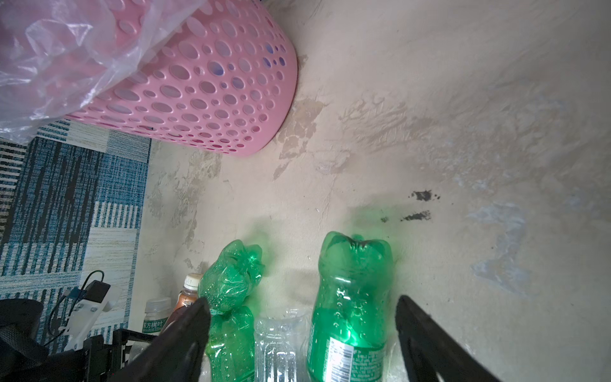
Aiming the tool tip at the pink bin @ 211,93 without moving forward requires 4 inches left and 3 inches up.
The gap between the jaw tips and the green label @ 151,327 is about 17 inches.
The gripper's remaining advance to be level with the green bottle @ 355,263 is 2 inches.
Depth-wise, along the approach, the pink bin @ 211,93 lies in front of the fingers by 7 inches.
